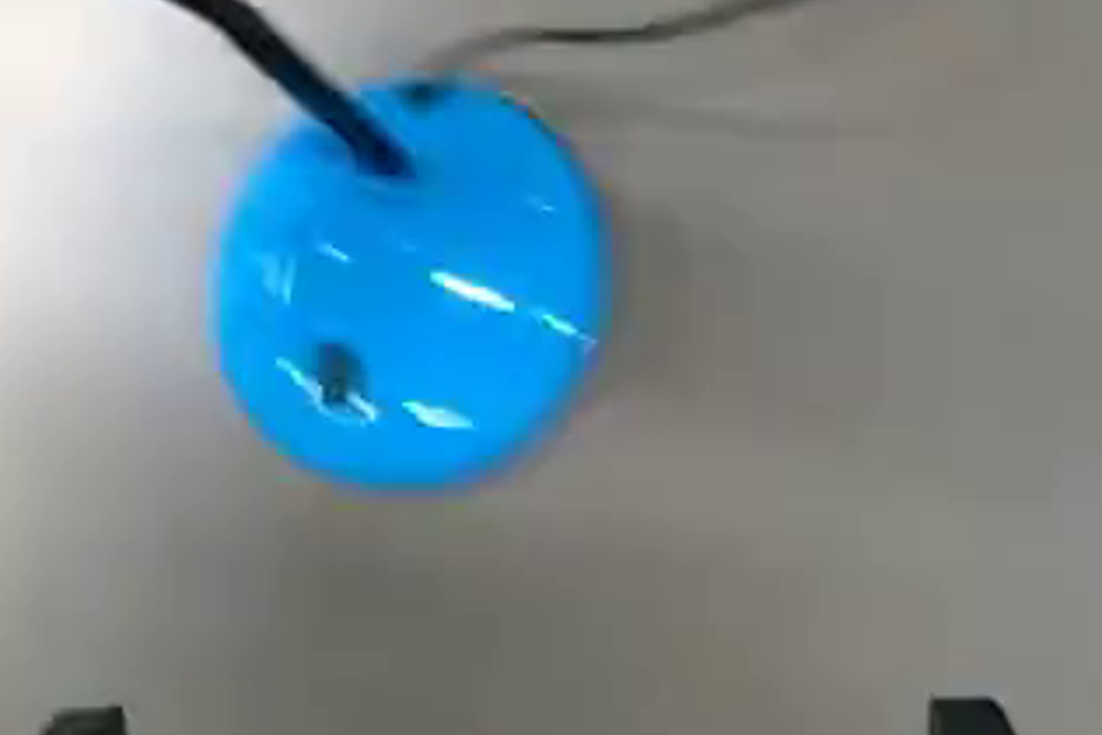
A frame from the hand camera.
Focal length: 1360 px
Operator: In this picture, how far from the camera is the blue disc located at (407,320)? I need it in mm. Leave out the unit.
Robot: 418
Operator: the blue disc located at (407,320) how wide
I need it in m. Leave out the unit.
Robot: 0.125
